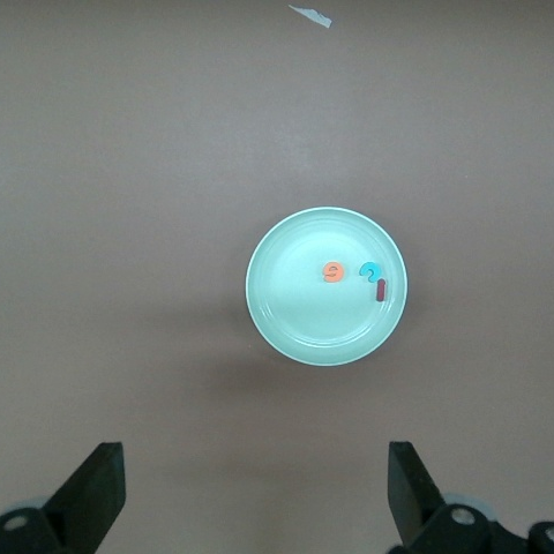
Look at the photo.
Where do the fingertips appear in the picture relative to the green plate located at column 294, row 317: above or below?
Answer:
The fingertips appear below the green plate located at column 294, row 317 in the picture.
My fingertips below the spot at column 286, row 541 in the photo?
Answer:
No.
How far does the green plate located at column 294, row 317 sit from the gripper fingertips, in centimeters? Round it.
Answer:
41 centimeters, roughly.
